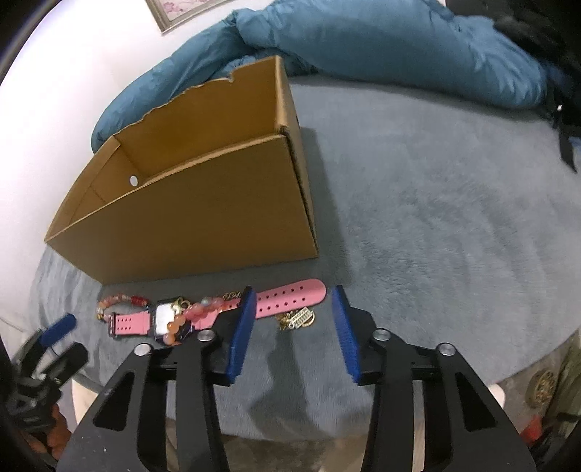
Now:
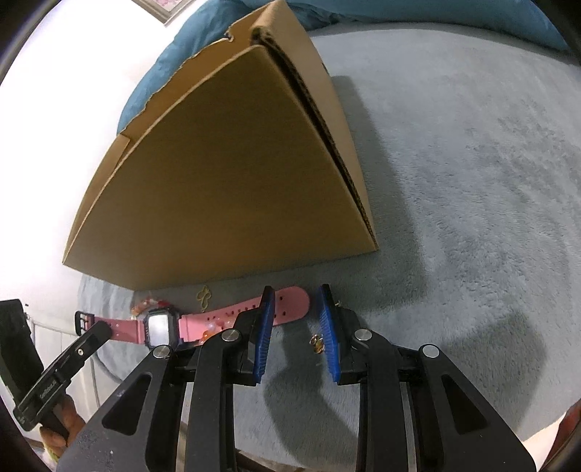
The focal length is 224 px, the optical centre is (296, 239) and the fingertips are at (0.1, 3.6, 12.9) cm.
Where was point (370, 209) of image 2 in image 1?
[316, 231]
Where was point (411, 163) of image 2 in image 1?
[348, 201]
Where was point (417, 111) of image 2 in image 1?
[359, 164]
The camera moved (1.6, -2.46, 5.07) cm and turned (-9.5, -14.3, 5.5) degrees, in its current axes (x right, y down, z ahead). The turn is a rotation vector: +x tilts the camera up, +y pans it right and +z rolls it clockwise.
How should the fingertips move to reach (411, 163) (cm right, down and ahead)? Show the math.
Same point in image 1: (348, 201)
Lens distortion: too large to triangulate
Estimated depth ≈ 12.2 cm
Right of the camera ≈ 7.2 cm
Down from the camera ≈ -4.8 cm
Offset = (right, down, depth) - fingertips = (7.2, -4.8, 12.2) - (0.1, 3.6, 12.9) = (7.1, -8.4, -0.7) cm
Between the fingers? no
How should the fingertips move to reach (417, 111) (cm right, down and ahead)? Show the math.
Same point in image 1: (359, 164)
Lens distortion: too large to triangulate
Estimated depth ≈ 13.4 cm
Right of the camera ≈ 9.4 cm
Down from the camera ≈ -10.0 cm
Offset = (right, down, depth) - fingertips = (9.4, -10.0, 13.4) - (0.1, 3.6, 12.9) = (9.3, -13.6, 0.5) cm
Between the fingers? no
